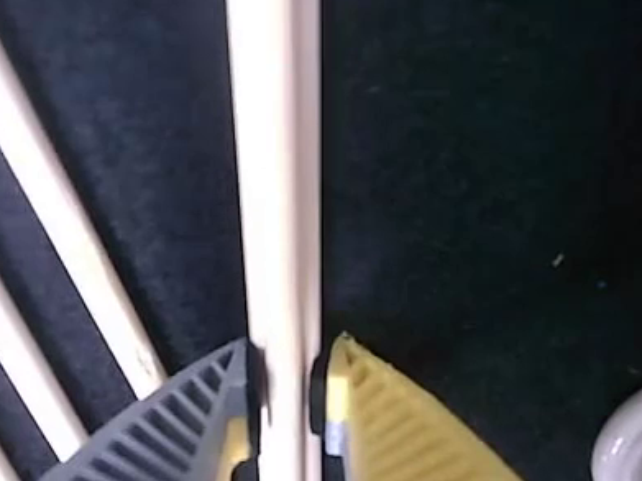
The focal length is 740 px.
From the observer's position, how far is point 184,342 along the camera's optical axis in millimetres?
134

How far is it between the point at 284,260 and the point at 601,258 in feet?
0.158

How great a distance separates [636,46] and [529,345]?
0.051m

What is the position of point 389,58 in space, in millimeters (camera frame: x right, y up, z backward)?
(9, 24, -98)

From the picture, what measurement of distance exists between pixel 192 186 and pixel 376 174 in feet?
0.096

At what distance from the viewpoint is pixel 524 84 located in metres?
0.099

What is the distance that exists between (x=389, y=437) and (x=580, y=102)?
2.04 inches

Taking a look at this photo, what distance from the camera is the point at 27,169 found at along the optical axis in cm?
11.2

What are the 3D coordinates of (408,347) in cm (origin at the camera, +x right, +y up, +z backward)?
(1.5, -1.8, -12.7)

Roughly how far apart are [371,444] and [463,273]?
0.031 m

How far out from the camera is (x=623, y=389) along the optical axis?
0.431 feet

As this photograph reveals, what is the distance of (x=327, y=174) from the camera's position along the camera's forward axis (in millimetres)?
107

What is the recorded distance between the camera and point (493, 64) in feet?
0.322

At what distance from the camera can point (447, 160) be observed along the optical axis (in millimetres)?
106

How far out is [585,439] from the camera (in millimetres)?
138

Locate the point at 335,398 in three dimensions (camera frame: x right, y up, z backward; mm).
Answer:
(2, -24, -116)

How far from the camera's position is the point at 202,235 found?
0.399 ft
